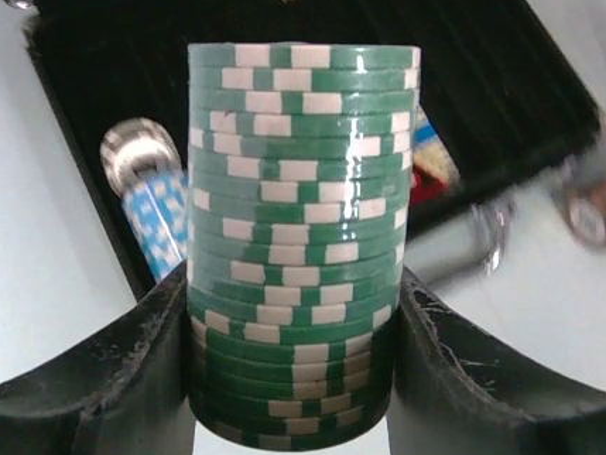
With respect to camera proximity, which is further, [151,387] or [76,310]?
[76,310]

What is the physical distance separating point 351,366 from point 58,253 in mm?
270

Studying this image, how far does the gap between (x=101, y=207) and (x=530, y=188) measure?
26.2 cm

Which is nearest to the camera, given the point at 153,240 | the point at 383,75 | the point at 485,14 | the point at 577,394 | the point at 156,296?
the point at 577,394

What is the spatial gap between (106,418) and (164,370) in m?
0.027

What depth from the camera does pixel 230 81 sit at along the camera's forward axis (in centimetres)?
9.3

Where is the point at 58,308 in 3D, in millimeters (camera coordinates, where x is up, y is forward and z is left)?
(-43, 326, 130)

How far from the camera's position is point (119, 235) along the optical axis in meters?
0.310

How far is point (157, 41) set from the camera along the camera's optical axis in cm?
35.3

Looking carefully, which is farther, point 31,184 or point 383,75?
point 31,184

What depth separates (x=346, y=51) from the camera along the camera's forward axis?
9.1 cm

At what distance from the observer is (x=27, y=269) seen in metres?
0.329

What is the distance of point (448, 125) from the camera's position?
360 millimetres

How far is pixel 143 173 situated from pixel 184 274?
0.203m

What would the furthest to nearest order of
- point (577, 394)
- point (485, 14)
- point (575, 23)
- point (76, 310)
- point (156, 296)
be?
point (575, 23), point (485, 14), point (76, 310), point (156, 296), point (577, 394)

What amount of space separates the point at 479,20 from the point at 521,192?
115 mm

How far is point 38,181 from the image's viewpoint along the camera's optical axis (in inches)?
13.52

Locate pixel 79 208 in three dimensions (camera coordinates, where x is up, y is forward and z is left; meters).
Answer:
(0.011, 0.343, 0.126)

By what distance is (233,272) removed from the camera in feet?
0.324

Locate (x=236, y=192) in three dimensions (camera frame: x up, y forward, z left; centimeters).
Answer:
(0.5, 9.5, 1.0)

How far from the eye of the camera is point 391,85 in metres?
0.096

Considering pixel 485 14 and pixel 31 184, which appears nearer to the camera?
pixel 31 184

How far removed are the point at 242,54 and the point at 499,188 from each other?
278 mm
